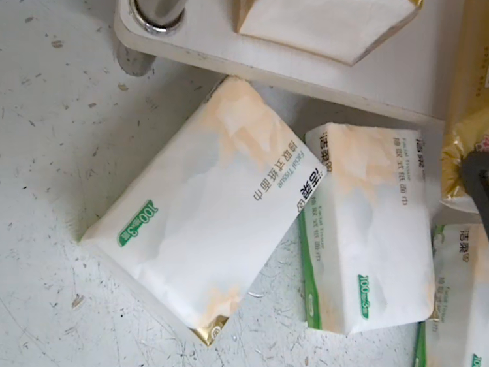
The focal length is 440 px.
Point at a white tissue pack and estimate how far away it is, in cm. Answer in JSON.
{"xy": [190, 234], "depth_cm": 24.0}
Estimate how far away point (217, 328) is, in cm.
24.5
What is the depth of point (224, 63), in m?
0.257
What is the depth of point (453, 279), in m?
0.360
